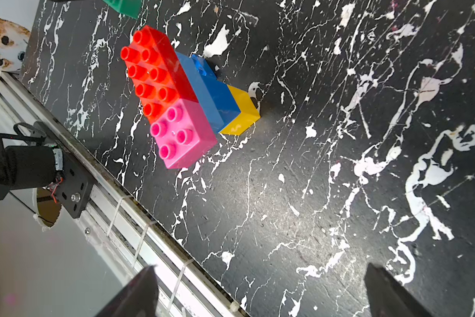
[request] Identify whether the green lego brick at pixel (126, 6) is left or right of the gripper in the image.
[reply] left
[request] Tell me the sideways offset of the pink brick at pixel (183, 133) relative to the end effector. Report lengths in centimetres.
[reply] 5.3 centimetres left
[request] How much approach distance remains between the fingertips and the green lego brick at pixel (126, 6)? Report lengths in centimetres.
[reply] 20.3 centimetres
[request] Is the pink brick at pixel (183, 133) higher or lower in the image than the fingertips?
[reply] higher
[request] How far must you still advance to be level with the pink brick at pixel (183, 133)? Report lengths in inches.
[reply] 3.4 inches
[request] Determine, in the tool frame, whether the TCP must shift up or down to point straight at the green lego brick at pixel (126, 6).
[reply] up
